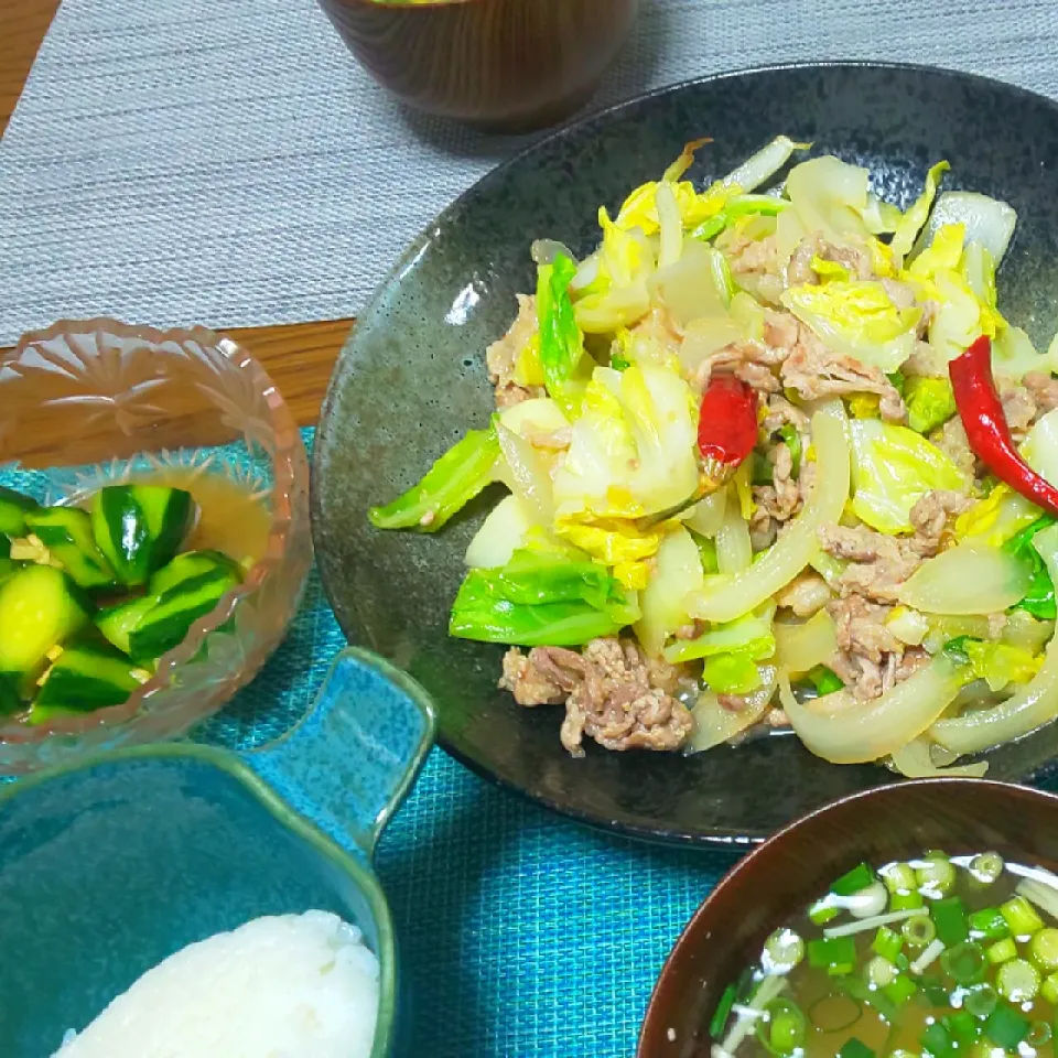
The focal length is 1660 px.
The physical length of the sliced onion @ [797, 531] comes to roughly 0.07 m.
Measured across, the cabbage leaf @ [856, 320] comes to 0.02 m.
A string stretched from the cut cucumber pickle @ [179, 613] to the cabbage leaf @ [856, 320] would measure 0.22 m.
